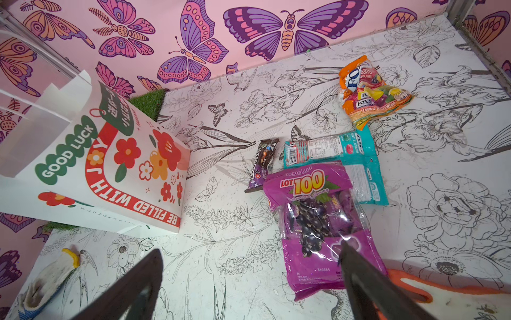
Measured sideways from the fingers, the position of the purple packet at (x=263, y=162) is 2.4 cm to the right.
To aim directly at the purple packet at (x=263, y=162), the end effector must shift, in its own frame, down.
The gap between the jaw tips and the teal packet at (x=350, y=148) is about 29.9 cm.
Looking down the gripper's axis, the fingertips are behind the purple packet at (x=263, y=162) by 27.8 cm.
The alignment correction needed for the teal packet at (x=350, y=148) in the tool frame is 17.7 cm to the right and 4.5 cm down.
